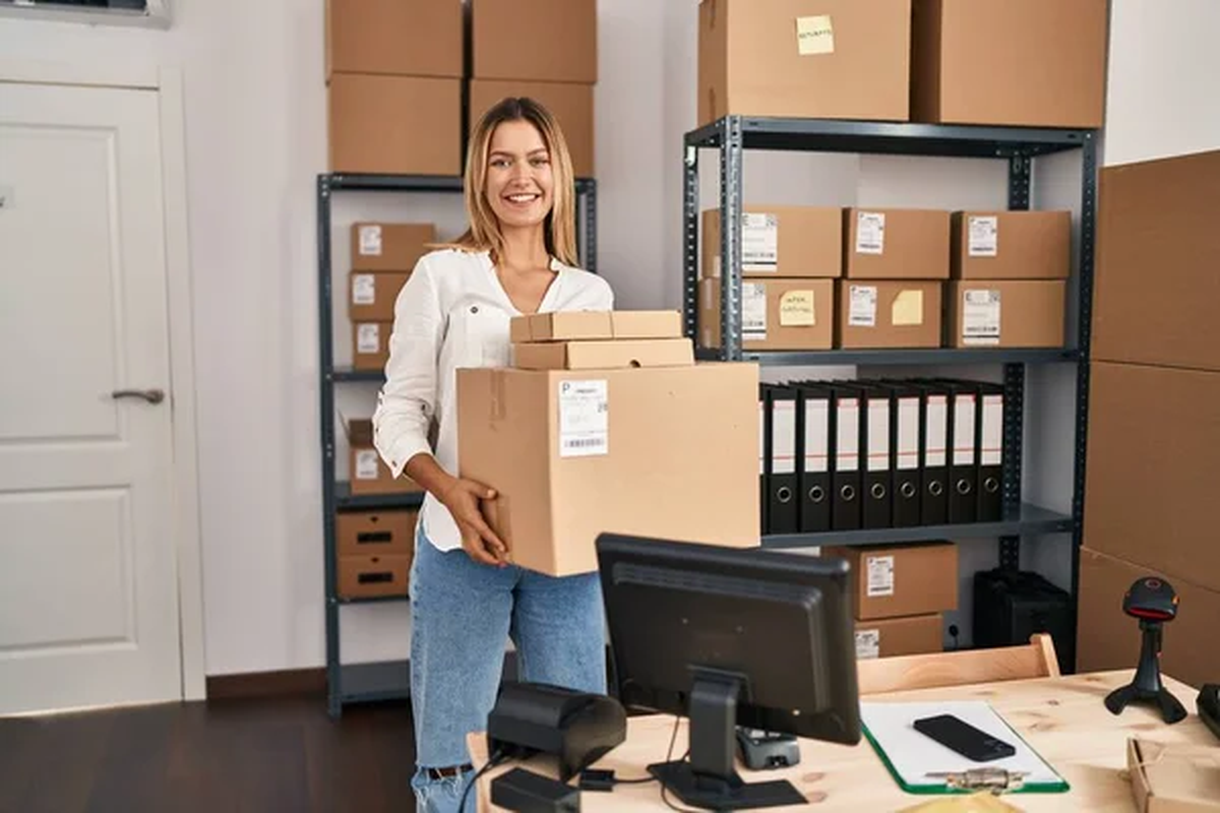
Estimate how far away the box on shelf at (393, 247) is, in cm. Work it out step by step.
Endpoints: (350, 240), (435, 242)
Real span: about 26.1 cm
Span in pixels = sqrt((435 - 350)^2 + (242 - 240)^2) = 85 px
Focal length: about 1150 px
Distance from the camera = focal length * real span / span in pixels = 1150 * 26.1 / 85 = 353.1 cm
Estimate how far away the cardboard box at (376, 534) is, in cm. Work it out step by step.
Endpoints: (335, 533), (414, 531)
Real span: about 24.7 cm
Span in pixels = sqrt((414 - 335)^2 + (533 - 531)^2) = 79 px
Distance from the camera = focal length * real span / span in pixels = 1150 * 24.7 / 79 = 359.6 cm
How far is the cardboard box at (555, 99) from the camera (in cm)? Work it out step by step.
Endpoints: (470, 121), (594, 121)
Real span: about 38.0 cm
Span in pixels = 594 - 470 = 124 px
Distance from the camera = focal length * real span / span in pixels = 1150 * 38.0 / 124 = 352.4 cm
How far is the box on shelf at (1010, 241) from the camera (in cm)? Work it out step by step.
Endpoints: (950, 245), (1070, 245)
Real span: about 28.6 cm
Span in pixels = 1070 - 950 = 120 px
Distance from the camera = focal length * real span / span in pixels = 1150 * 28.6 / 120 = 274.1 cm
